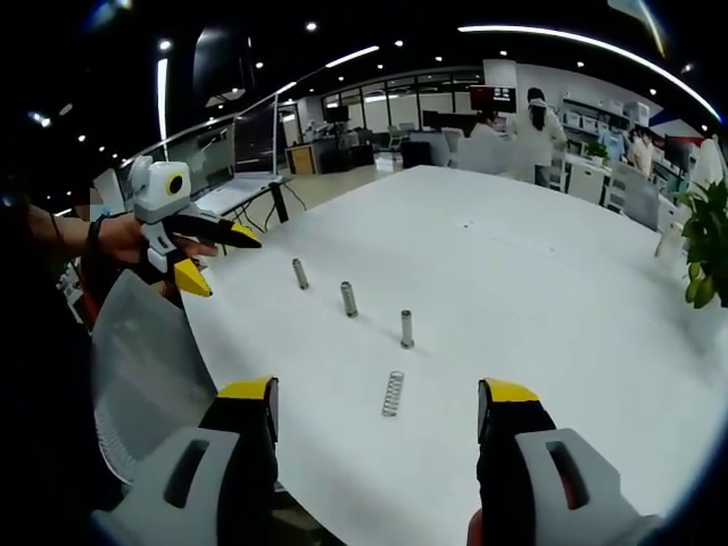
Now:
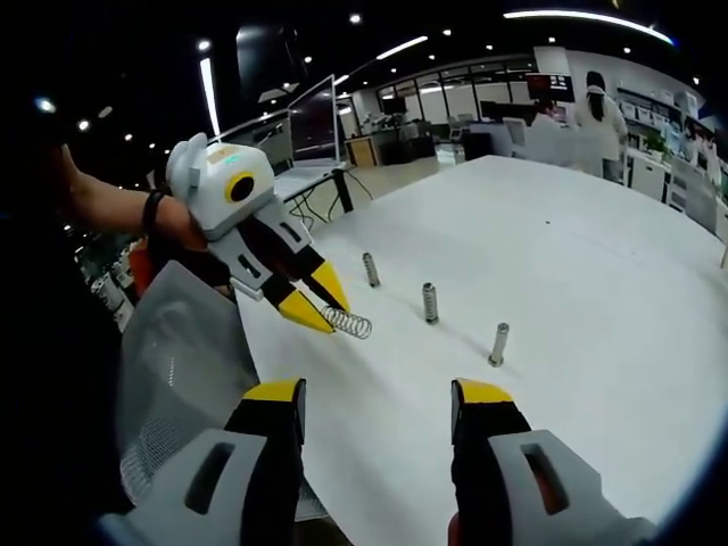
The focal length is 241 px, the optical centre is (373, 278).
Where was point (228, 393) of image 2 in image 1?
[183, 389]
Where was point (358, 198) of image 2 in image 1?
[293, 209]
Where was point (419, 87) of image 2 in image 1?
[364, 95]
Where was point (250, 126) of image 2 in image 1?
[196, 131]
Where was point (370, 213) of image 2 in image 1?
[303, 222]
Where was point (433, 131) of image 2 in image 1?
[374, 139]
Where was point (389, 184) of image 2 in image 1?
[325, 193]
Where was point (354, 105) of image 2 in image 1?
[298, 112]
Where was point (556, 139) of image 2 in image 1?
[494, 147]
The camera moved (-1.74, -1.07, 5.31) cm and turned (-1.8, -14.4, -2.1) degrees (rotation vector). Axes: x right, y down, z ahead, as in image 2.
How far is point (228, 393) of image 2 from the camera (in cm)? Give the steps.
Match in image 1: (183, 389)
Lens distortion: too large to triangulate
Estimated depth ≈ 26.0 cm
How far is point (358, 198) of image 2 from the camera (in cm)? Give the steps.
Match in image 1: (293, 209)
Lens distortion: small
With the camera's turn undone = (293, 209) rotated by (1.8, 14.4, 2.1) degrees = (358, 203)
Parallax in y = 203 − 198 = 5 px, too small to triangulate
Estimated depth ≈ 326.5 cm
